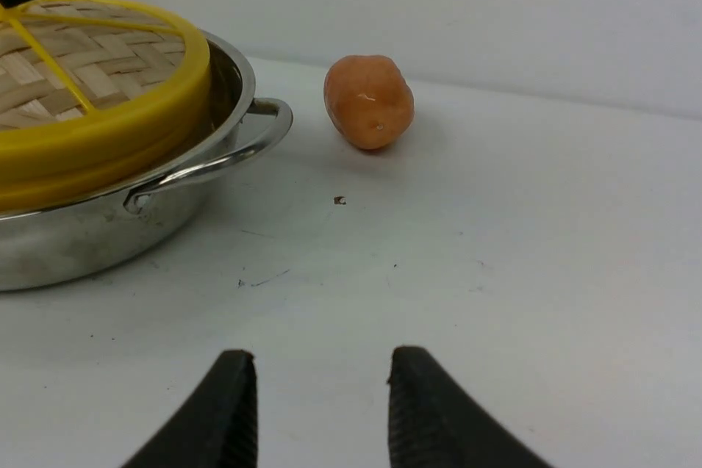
The straight-line distance between the potato at (370, 101) and the pot at (39, 242) is 213 mm.
The width across the potato works out to 53 mm.
In the comparison between the pot and the potato, the closer to the camera is the pot.
